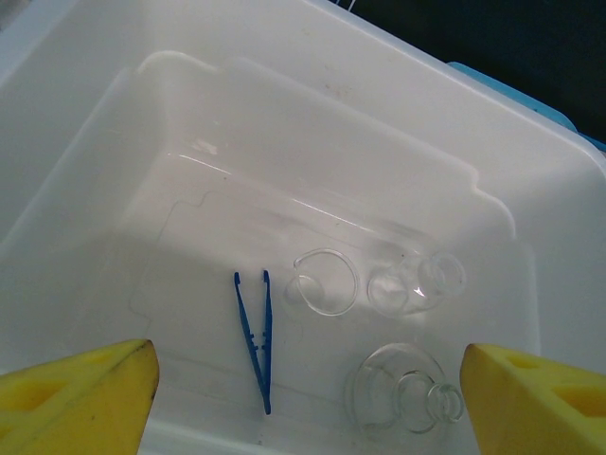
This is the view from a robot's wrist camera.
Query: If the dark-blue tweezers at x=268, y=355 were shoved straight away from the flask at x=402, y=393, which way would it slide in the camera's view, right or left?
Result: Left.
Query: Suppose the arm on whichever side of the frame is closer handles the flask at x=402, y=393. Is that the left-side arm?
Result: No.
